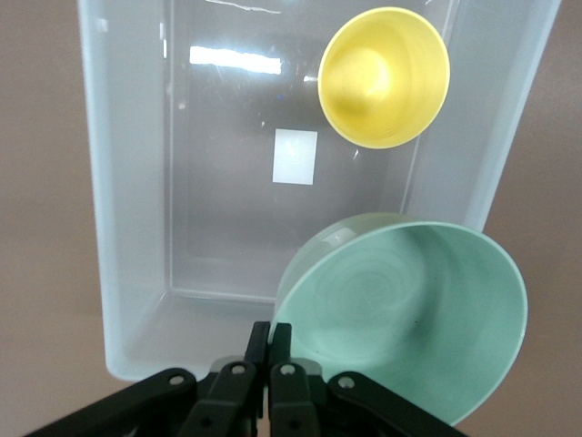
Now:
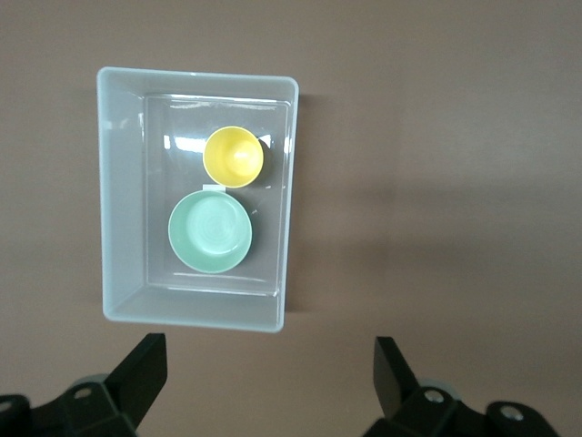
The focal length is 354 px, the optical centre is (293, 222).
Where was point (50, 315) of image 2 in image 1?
[10, 329]
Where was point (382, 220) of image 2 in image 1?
[570, 209]
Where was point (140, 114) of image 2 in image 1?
out of view
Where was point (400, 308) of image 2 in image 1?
[557, 336]
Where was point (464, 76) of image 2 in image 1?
out of view
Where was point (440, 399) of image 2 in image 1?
on the gripper
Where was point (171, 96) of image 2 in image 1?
out of view
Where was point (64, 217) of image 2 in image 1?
[17, 173]
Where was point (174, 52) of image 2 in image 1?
out of view
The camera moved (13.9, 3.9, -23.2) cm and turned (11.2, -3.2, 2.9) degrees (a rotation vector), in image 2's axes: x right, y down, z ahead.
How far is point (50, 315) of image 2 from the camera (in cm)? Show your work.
Match in image 1: (10, 329)
Lens distortion: small
Without the rotation = (10, 329) rotated by (-11.2, 3.2, -2.9) degrees = (26, 419)
Disparity in y = 419 - 315 = 104 px
Pixels from centre = 419 - 222 = 197 px
Depth = (focal length * move down - pixels from centre * move ahead) / disparity = (354 * 3.9 - 197 * (-23.2)) / 104 = (1380.6 - (-4570.4)) / 104 = 5951 / 104 = 57.2 cm
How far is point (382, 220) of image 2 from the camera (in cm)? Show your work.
Match in image 1: (570, 209)
Lens distortion: small
Without the rotation = (570, 209) rotated by (-11.2, 3.2, -2.9) degrees = (607, 264)
Disparity in x = 607 - 382 = 225 px
Pixels from centre = 607 - 293 = 314 px
Depth = (focal length * move right - pixels from centre * move ahead) / disparity = (354 * 13.9 - 314 * (-23.2)) / 225 = (4920.6 - (-7284.8)) / 225 = 12205.4 / 225 = 54.2 cm
